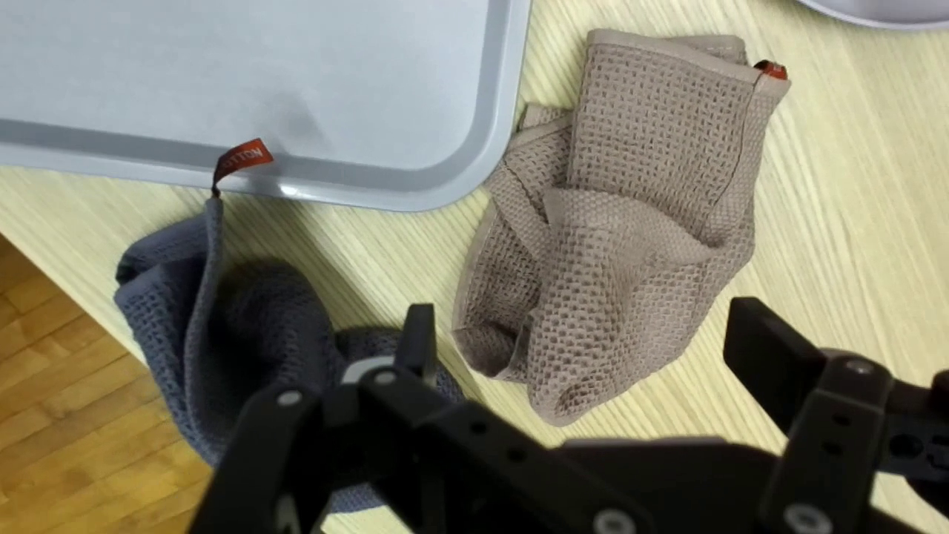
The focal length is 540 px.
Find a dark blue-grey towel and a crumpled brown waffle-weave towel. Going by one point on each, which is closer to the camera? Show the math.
Dark blue-grey towel: at (290, 318), depth: about 28.9 cm
Crumpled brown waffle-weave towel: at (660, 127), depth: about 26.1 cm
Comparison: 26.1 < 28.9
Answer: crumpled brown waffle-weave towel
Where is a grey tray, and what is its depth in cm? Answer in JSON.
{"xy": [296, 89], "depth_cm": 28.3}
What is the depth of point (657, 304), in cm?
29.3
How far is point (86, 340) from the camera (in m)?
1.15
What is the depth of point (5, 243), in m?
1.06
